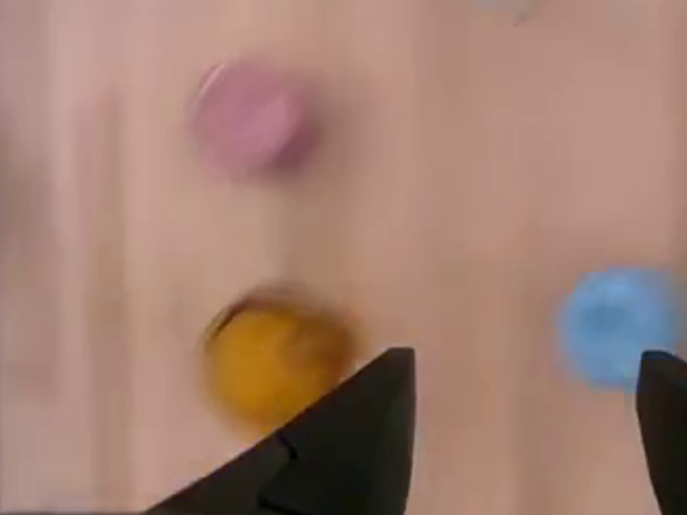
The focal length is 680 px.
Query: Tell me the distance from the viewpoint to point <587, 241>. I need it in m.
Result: Roughly 0.362 metres from the viewpoint.
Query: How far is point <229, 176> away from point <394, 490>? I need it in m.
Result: 0.351 metres or so.
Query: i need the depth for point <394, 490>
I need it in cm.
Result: Approximately 8.8 centimetres.
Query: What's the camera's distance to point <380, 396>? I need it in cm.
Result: Looks like 8.5 centimetres.
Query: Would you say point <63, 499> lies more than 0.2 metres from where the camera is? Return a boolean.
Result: true
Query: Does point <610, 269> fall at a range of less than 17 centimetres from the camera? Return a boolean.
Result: false
